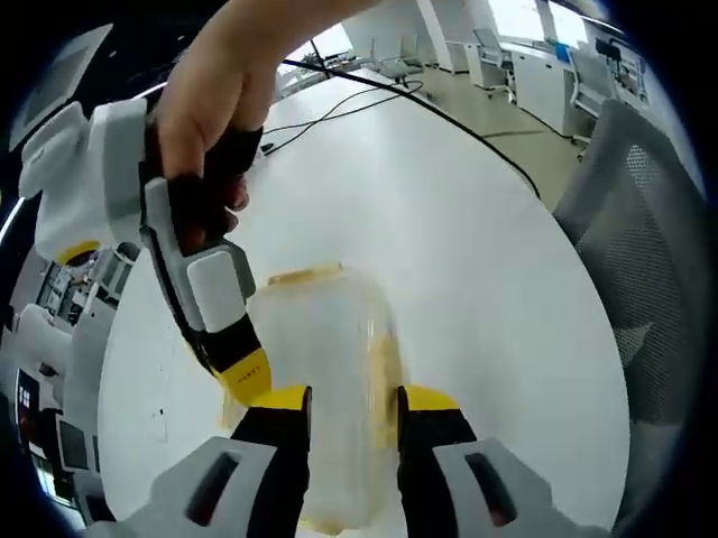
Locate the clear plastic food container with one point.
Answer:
(331, 370)

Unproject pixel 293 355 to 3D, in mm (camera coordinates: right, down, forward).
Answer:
(-63, 78, 222)

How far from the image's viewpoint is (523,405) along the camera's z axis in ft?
0.424

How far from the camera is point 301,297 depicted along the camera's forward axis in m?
0.257

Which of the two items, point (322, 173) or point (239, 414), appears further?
point (322, 173)

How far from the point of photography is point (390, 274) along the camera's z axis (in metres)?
0.235

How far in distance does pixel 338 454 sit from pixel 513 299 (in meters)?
0.201

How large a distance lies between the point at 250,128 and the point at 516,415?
0.262m

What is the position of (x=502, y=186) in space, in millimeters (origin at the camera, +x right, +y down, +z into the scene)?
(186, -116, 245)

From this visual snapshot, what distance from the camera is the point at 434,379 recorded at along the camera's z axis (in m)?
0.169

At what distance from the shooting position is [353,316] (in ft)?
0.734

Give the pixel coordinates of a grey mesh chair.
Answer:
[640,235]

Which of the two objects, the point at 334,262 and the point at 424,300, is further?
the point at 334,262

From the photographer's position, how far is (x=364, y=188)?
325mm

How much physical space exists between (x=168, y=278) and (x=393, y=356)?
17.6 cm

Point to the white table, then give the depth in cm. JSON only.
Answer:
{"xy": [471, 247], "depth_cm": 21.8}

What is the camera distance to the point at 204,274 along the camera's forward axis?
3.00 inches

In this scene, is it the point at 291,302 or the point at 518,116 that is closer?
the point at 291,302

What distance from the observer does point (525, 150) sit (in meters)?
1.427

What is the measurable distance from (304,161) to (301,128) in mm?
280

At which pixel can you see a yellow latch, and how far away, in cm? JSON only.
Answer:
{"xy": [305, 272], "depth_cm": 27.4}
